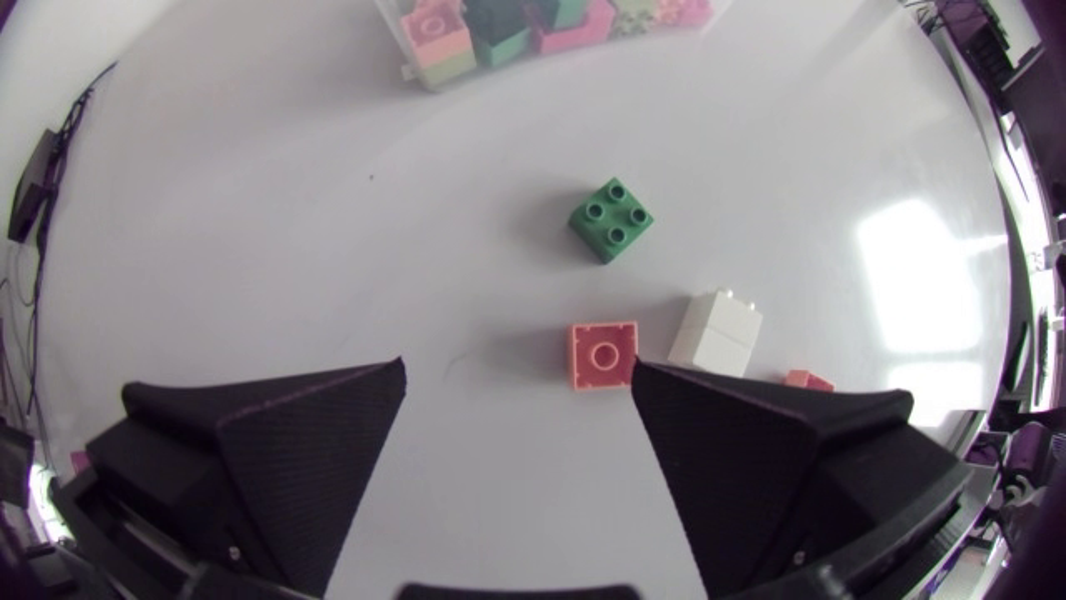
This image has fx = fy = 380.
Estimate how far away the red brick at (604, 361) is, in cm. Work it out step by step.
Real size ~ 3.0 cm
Endpoints: (603, 324), (605, 388)
Size in pixels = sqrt((605 - 603)**2 + (388 - 324)**2) = 64 px
Depth = focal length * real size / size in pixels = 380 * 3.0 / 64 = 17.8 cm
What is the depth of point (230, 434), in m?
0.042
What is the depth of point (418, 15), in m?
0.144
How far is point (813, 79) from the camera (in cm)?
22.7
